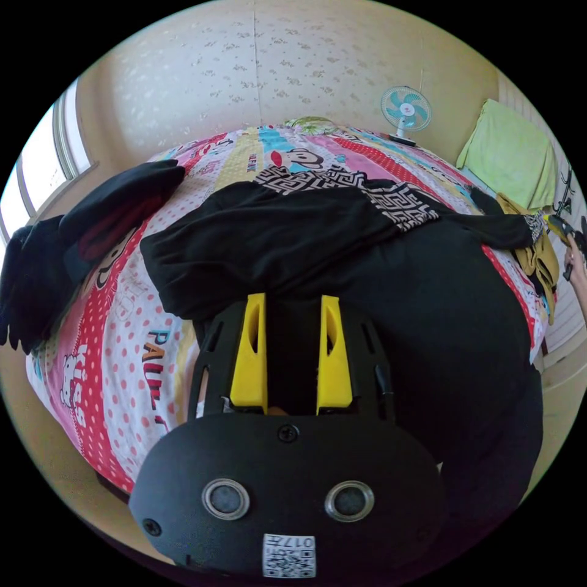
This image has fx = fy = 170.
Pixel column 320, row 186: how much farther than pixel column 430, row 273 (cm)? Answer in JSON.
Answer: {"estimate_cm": 8.9}
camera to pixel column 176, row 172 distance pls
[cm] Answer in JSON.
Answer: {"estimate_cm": 24.3}
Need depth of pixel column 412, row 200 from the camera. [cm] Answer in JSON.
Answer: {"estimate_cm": 23.6}
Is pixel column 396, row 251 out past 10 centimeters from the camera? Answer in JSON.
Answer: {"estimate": true}
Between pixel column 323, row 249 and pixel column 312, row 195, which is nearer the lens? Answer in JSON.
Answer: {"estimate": "pixel column 323, row 249"}
